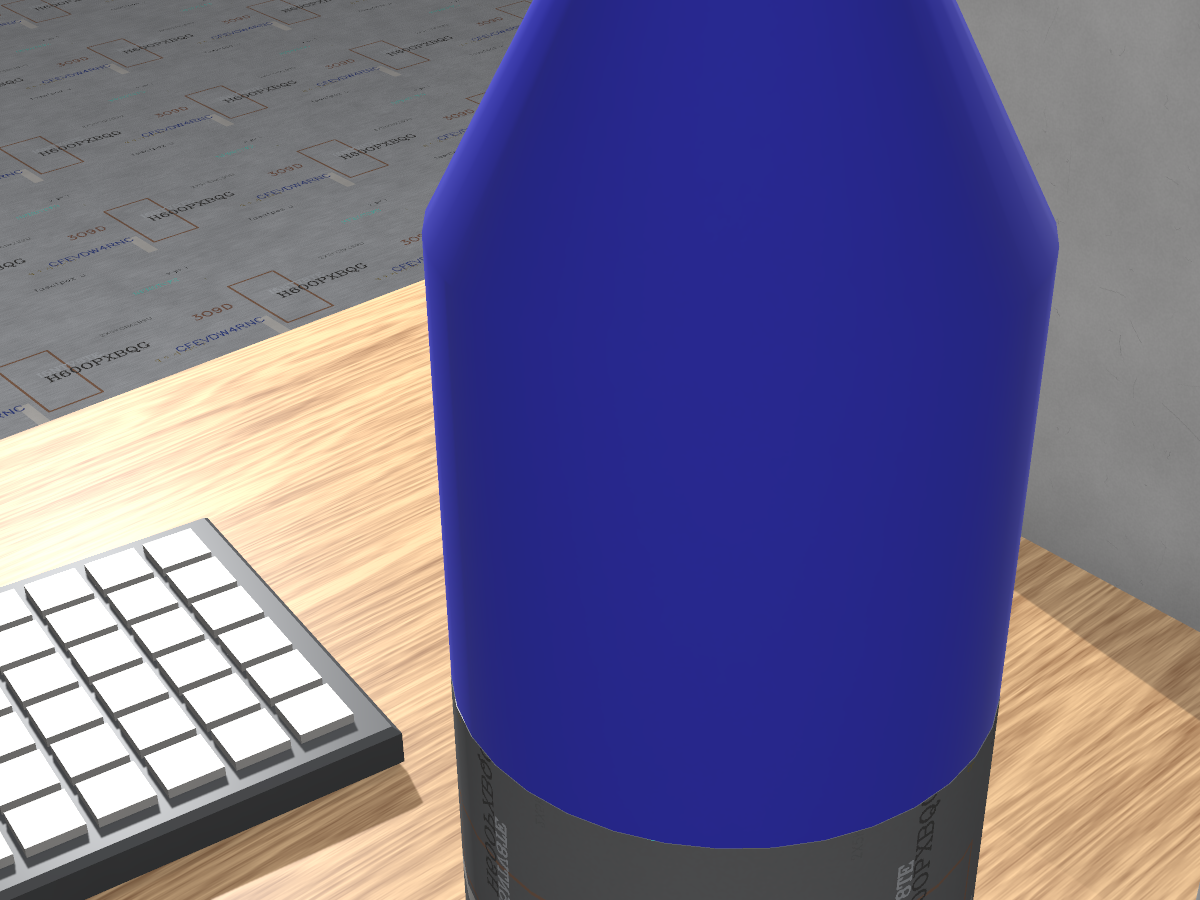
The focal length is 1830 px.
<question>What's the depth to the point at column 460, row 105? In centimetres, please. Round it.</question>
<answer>335 cm.</answer>
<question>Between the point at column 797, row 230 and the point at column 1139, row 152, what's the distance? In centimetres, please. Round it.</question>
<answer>33 cm.</answer>
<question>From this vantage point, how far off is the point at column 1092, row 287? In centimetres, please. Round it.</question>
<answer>54 cm.</answer>
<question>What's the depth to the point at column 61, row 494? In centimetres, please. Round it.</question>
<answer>63 cm.</answer>
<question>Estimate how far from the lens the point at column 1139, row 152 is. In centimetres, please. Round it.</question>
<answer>51 cm.</answer>
